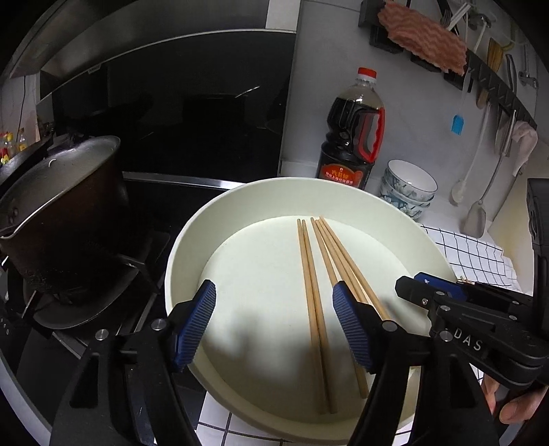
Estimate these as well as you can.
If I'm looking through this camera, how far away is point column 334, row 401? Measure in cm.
About 12.3 cm.
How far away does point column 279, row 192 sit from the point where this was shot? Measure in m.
About 0.273 m.
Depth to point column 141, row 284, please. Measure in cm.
About 17.8 cm.
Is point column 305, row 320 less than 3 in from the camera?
No.
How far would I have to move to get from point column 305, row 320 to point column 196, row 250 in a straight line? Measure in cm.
About 12.5 cm.
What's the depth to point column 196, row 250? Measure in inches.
About 7.7 in.
